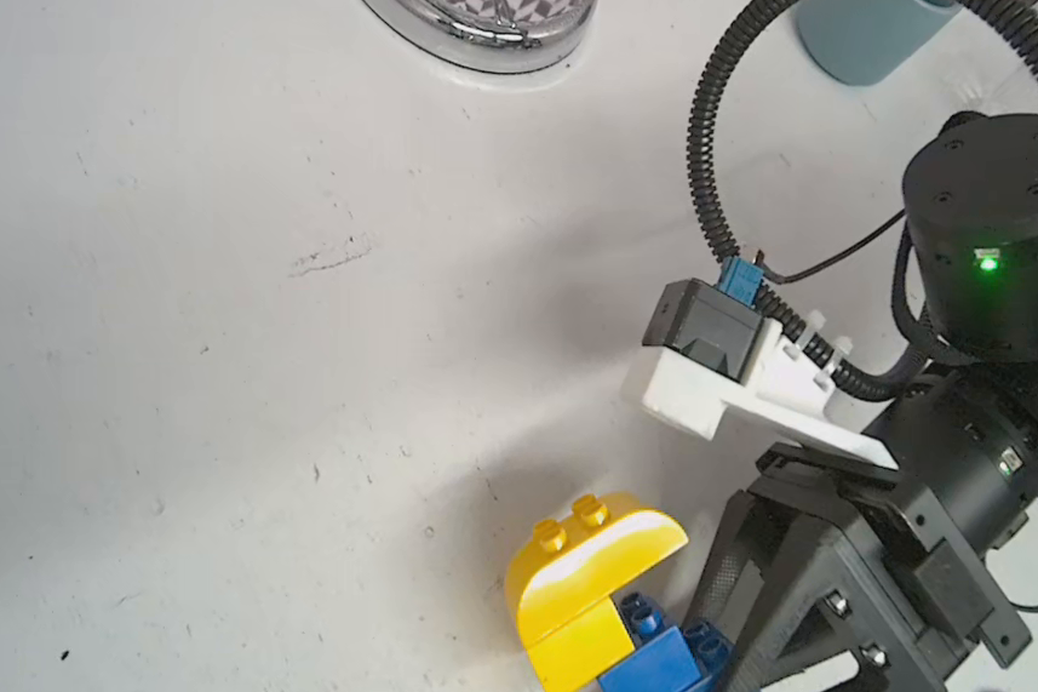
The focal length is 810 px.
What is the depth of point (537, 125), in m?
0.412
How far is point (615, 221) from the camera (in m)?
0.405
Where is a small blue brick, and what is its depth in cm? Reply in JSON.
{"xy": [652, 674], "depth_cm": 26.7}
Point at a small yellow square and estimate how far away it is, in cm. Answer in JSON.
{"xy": [586, 644], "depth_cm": 26.6}
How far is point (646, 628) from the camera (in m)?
0.273
